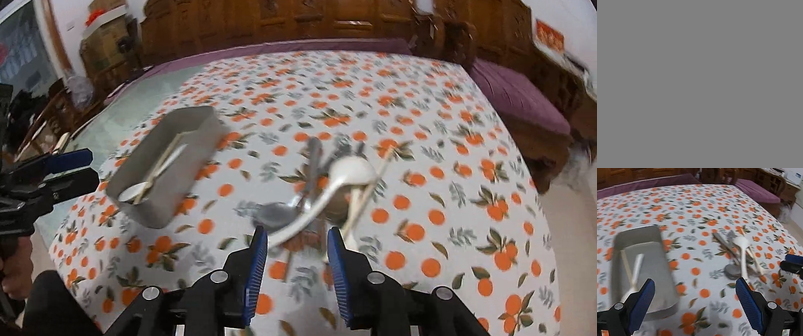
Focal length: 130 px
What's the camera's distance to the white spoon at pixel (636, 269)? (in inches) 10.3
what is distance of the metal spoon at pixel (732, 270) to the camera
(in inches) 11.6
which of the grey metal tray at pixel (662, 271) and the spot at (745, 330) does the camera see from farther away grey metal tray at pixel (662, 271)
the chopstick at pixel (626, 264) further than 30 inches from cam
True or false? False
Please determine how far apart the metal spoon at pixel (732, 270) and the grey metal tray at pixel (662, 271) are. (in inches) 6.3
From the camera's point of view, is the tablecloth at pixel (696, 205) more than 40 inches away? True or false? False
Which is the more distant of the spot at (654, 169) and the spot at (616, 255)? spot at (654, 169)
